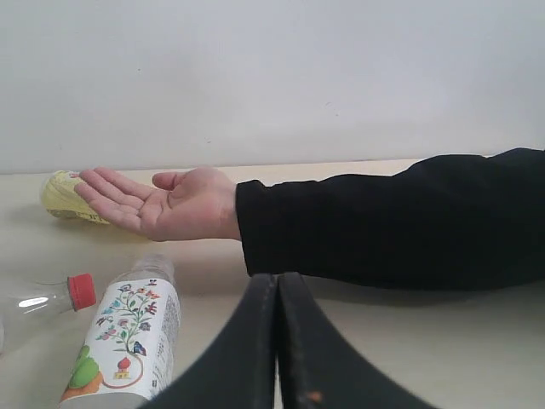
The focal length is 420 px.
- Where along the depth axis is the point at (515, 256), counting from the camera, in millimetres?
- Roughly 331 mm.
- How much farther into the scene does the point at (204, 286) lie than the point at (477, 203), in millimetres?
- Roughly 108 mm.
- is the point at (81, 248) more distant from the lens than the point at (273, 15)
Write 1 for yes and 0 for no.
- 0
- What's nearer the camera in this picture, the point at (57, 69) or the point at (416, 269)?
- The point at (416, 269).
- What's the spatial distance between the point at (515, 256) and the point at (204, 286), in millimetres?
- Roughly 285 mm.
